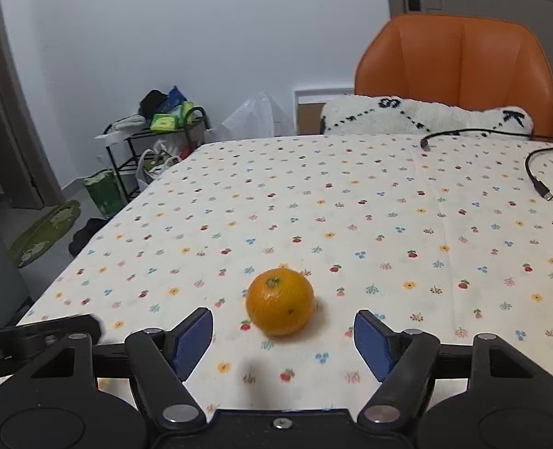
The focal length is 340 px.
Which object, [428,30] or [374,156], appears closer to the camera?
[374,156]

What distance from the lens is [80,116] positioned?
206.4 cm

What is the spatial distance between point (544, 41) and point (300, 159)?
1.577 m

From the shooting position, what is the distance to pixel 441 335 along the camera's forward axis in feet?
0.560

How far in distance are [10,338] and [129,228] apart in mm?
235

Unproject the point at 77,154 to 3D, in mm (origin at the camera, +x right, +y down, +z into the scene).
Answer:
(-1521, -542, 2280)

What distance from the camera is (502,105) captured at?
23.77 inches

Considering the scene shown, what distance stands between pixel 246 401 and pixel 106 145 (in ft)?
6.447

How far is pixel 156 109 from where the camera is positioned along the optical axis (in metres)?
1.695

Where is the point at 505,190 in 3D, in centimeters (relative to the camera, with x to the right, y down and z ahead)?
(21.8, -3.4, 27.6)

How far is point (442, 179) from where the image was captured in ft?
1.016

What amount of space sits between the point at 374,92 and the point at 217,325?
69.7 centimetres

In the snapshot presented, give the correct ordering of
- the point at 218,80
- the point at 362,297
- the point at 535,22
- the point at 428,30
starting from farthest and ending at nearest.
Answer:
the point at 218,80
the point at 535,22
the point at 428,30
the point at 362,297

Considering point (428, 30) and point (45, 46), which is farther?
point (45, 46)

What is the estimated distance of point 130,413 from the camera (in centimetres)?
5.3

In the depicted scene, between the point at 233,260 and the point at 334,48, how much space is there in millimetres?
1488

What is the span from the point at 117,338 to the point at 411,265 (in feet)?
0.684

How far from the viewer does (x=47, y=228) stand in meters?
2.054

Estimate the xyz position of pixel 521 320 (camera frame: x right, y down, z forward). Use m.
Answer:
(0.147, 0.057, 0.162)

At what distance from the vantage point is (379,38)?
0.722 meters

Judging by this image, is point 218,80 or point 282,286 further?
point 218,80

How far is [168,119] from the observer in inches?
65.41

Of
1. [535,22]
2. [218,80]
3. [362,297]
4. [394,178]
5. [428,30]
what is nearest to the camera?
[362,297]
